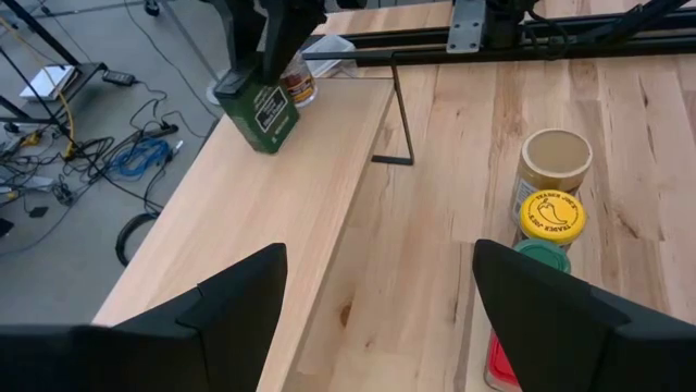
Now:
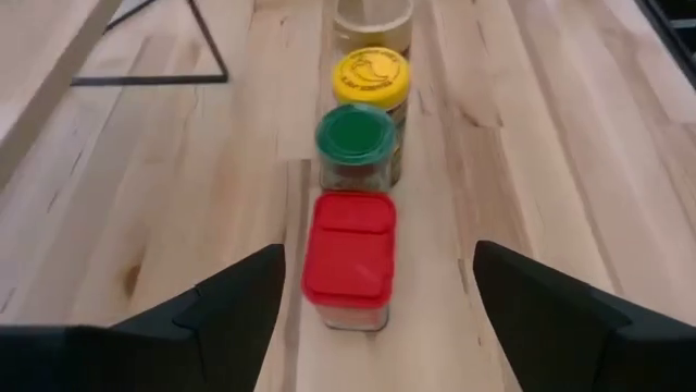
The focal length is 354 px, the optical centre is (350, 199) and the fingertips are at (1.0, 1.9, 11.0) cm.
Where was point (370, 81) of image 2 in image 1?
[552, 223]
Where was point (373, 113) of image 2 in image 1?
[552, 249]
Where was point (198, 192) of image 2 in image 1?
[390, 256]
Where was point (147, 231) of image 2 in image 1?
[355, 280]
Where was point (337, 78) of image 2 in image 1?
[526, 216]
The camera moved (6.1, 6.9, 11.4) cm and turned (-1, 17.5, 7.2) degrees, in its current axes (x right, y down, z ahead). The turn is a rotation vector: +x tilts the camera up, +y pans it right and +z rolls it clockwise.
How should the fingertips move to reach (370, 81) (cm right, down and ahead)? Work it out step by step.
In image 1: (552, 223)
Lens distortion: small
Without the rotation = (552, 223) rotated by (1, -17.5, -7.2) degrees = (428, 198)
Parallax in y = 198 - 81 = 117 px
Pixels from centre = 198 - 199 = -1 px
Depth = (focal length * move down - pixels from centre * move ahead) / parallax = (354 * 6.9 - (-1) * 11.4) / 117 = (2442.6 - (-11.4)) / 117 = 2454 / 117 = 21.0 cm
Right of the camera = (x - centre x) * depth / focal length = (370 - 350) * 21.0 / 354 = 1.2 cm
Down from the camera = (y - centre y) * depth / focal length = (81 - 199) * 21.0 / 354 = -7.0 cm
From the fingertips = (right, down, depth) - fingertips = (1.2, -7.0, 21.0) - (1.0, 1.9, 11.0) = (0.2, -8.9, 10.0) cm
Between the fingers? no
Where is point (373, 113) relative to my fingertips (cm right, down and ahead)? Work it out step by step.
In image 1: (552, 249)
Lens distortion: small
Without the rotation = (552, 249) rotated by (1, -17.5, -7.2) degrees = (430, 221)
Parallax in y = 221 - 113 = 108 px
Pixels from centre = 221 - 199 = 22 px
Depth = (focal length * move down - pixels from centre * move ahead) / parallax = (354 * 6.9 - 22 * 11.4) / 108 = (2442.6 - 250.8) / 108 = 2191.8 / 108 = 20.3 cm
Right of the camera = (x - centre x) * depth / focal length = (373 - 350) * 20.3 / 354 = 1.3 cm
Down from the camera = (y - centre y) * depth / focal length = (113 - 199) * 20.3 / 354 = -4.9 cm
From the fingertips = (right, down, depth) - fingertips = (1.3, -4.9, 20.3) - (1.0, 1.9, 11.0) = (0.3, -6.8, 9.3) cm
Between the fingers? no
